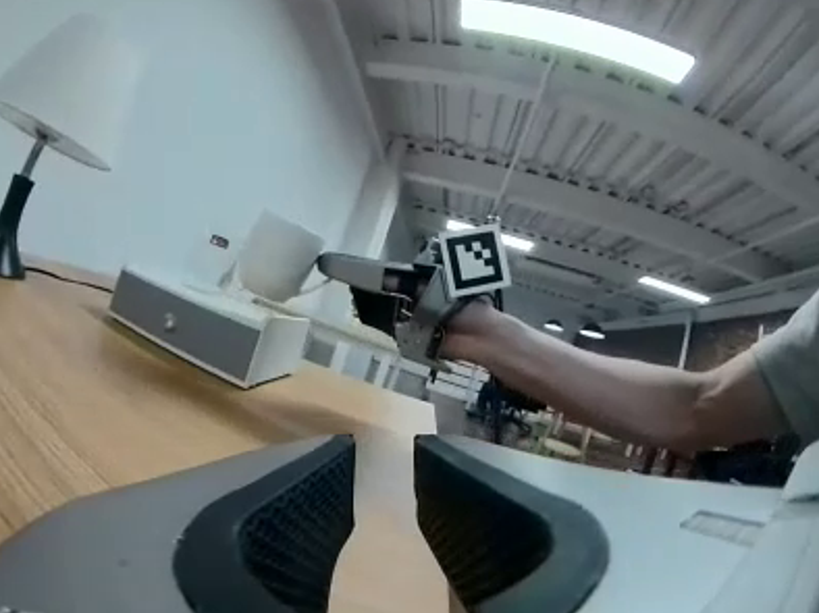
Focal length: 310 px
**Question:** What width must the gripper clear to close on the cup (cm)? Reply in plain English.
**Answer:** 7.5 centimeters or so.

**Question:** Quick one: depth of the box (cm)? Reply in plain English.
**Answer:** Somewhere near 32.7 centimeters.

